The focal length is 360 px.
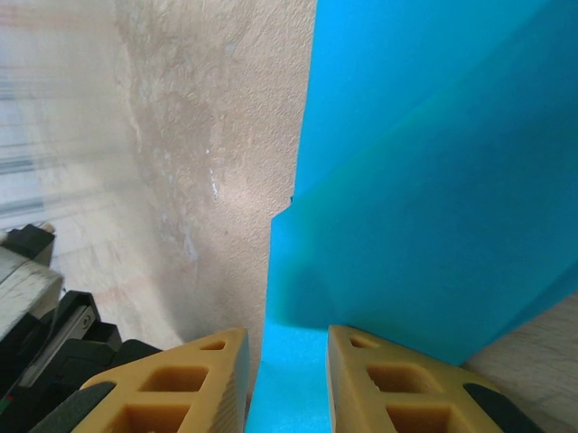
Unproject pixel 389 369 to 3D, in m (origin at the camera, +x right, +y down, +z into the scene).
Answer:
(0.021, 0.031, 0.072)

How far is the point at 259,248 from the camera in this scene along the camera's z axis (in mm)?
116

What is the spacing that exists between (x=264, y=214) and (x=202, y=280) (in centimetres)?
6.4

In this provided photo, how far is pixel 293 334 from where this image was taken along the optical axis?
10.4cm

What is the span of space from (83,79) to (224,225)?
16.8 centimetres

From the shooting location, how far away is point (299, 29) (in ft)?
0.267

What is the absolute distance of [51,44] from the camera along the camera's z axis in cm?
26.7

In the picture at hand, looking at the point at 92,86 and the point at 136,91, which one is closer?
the point at 136,91

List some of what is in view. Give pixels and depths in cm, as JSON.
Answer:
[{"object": "paper", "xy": [434, 180], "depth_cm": 6.3}]

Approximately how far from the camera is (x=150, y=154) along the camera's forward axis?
0.169 meters

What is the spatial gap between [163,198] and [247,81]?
89 millimetres

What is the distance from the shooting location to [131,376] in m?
0.066

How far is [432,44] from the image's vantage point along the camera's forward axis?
0.191ft

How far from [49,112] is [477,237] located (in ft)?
1.308

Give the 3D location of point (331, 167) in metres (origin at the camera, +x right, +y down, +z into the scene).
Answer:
(0.010, -0.011, 0.081)

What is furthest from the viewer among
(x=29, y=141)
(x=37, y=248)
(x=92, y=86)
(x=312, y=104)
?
(x=29, y=141)

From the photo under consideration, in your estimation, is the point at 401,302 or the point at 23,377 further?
the point at 23,377

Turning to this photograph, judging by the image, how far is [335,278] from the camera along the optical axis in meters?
0.087
